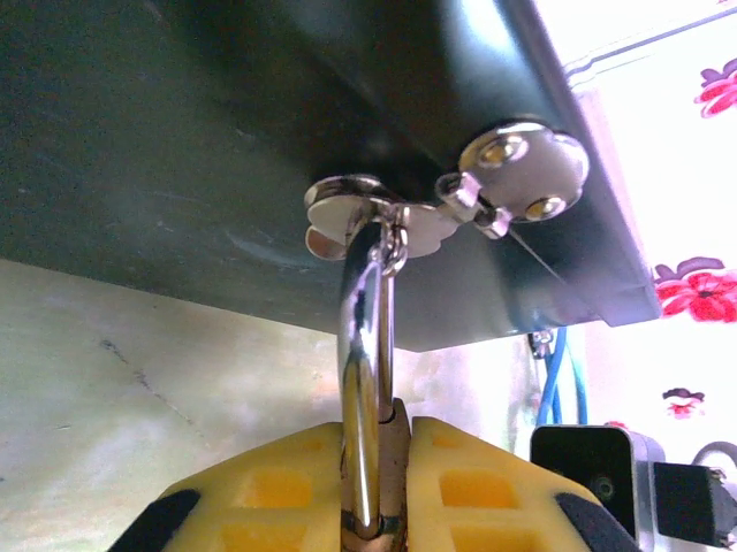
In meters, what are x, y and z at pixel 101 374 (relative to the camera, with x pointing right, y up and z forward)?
(-0.062, -0.023, 0.105)

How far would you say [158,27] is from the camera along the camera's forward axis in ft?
0.139

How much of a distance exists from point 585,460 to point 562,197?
140mm

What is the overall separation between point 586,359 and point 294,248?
2.058 feet

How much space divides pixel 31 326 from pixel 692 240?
2.265ft

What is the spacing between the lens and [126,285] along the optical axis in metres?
0.109

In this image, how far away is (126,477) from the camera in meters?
0.106

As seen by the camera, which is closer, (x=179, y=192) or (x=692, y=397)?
(x=179, y=192)

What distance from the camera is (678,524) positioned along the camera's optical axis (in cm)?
14.3

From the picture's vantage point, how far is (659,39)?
24.72 inches

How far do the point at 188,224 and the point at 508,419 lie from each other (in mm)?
293

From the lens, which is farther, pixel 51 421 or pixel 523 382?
pixel 523 382

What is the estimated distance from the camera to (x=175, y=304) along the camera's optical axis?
122mm

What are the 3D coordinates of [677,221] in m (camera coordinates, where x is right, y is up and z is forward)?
(0.408, 0.072, 0.592)

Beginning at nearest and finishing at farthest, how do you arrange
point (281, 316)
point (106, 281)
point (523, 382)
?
point (106, 281)
point (281, 316)
point (523, 382)

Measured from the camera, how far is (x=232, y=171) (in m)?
0.063

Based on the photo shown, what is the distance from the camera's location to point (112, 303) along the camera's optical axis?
0.108 metres
